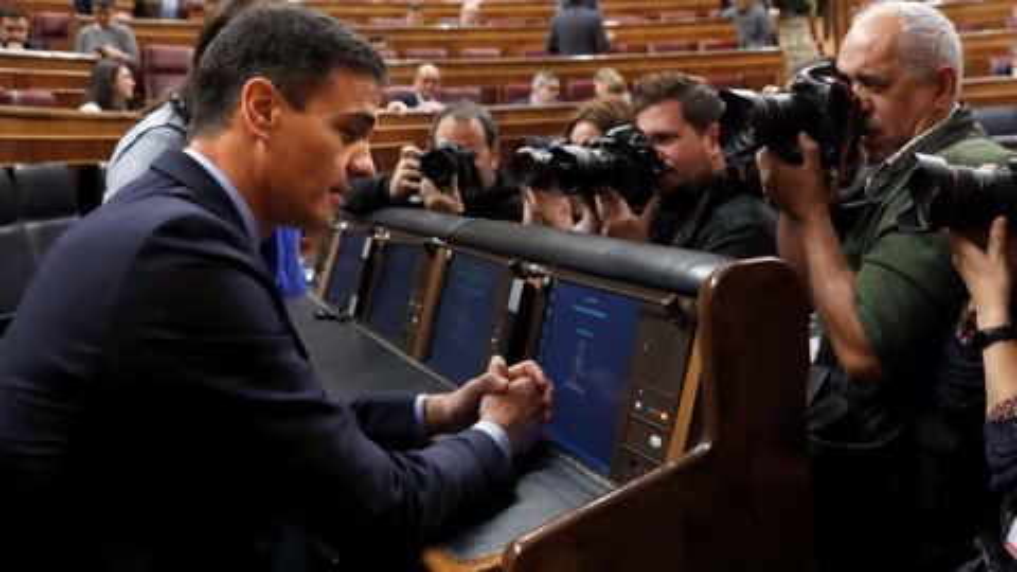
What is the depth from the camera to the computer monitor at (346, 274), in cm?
181.8
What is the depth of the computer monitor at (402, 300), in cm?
151.4
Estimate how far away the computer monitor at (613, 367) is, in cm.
93.3
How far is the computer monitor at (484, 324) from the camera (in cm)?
122.4
